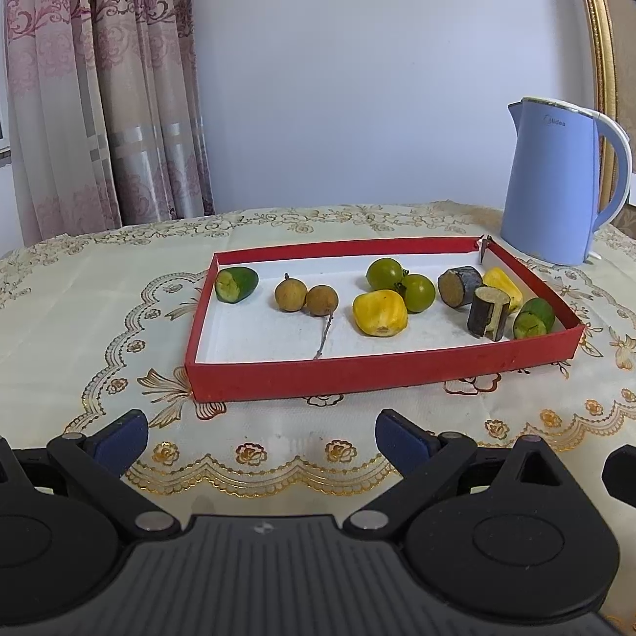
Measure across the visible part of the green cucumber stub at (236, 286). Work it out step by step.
Actual span ≈ 3.2 cm
Endpoints: (232, 267), (240, 300)
Span in pixels = sqrt((240 - 232)^2 + (300 - 267)^2) = 34 px
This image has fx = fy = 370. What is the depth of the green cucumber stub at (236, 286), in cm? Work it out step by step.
Distance from the camera = focal length * actual span / span in pixels = 370 * 3.2 / 34 = 34.8 cm
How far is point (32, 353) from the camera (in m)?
0.310
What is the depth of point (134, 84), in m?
0.728
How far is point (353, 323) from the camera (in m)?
0.306
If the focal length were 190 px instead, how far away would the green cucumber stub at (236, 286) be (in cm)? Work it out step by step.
Distance from the camera = focal length * actual span / span in pixels = 190 * 3.2 / 34 = 17.9 cm
